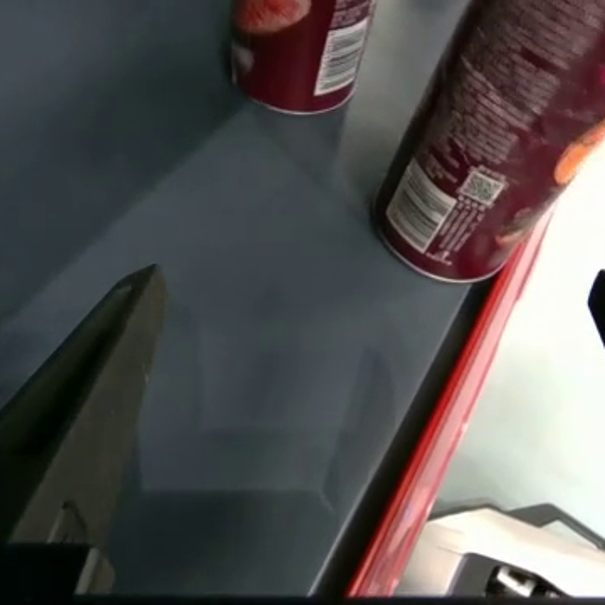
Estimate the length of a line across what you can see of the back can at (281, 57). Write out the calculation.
Physical size ≈ 6.0 cm
Edge pixels: (231, 57), (360, 57)
Apparent size = 360 - 231 = 129 px
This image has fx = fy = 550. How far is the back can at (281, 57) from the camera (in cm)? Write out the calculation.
Depth = focal length * physical size / apparent size = 550 * 6.0 / 129 = 25.6 cm
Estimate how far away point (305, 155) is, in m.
0.26
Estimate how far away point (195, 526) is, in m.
0.17
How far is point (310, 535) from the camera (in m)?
0.17
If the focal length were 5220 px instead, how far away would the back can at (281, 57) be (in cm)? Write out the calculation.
Depth = focal length * physical size / apparent size = 5220 * 6.0 / 129 = 242.8 cm
